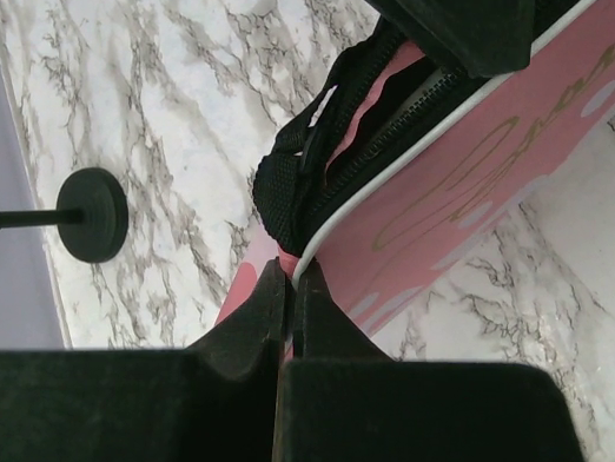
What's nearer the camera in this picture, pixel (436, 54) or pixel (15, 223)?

pixel (436, 54)

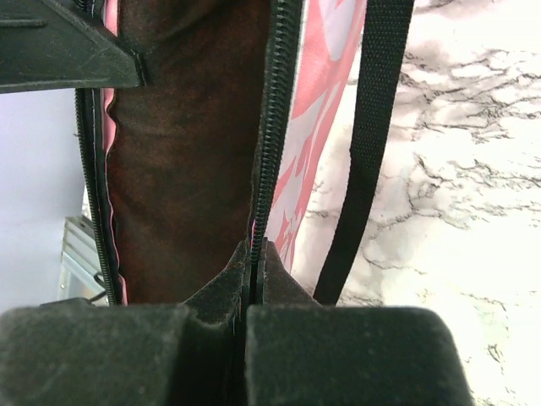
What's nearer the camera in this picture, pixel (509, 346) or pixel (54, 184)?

pixel (509, 346)

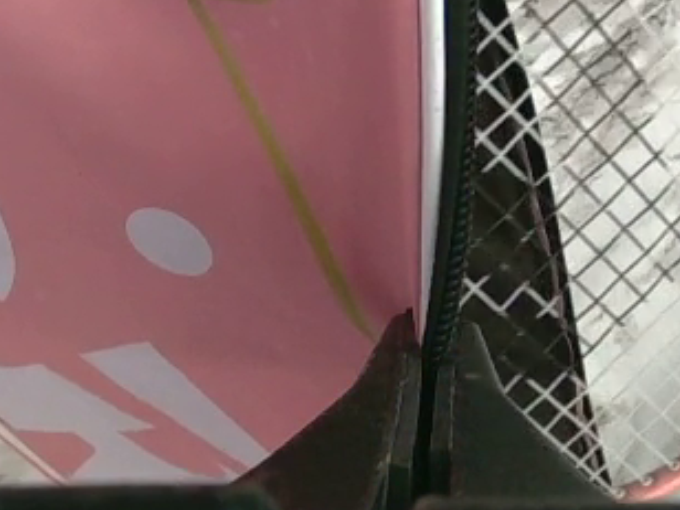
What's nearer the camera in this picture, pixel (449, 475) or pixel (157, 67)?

pixel (449, 475)

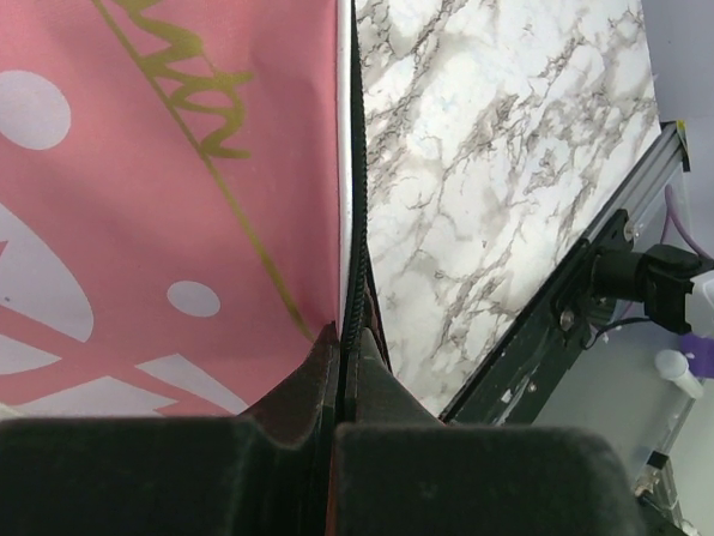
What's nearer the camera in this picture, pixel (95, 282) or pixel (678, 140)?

pixel (95, 282)

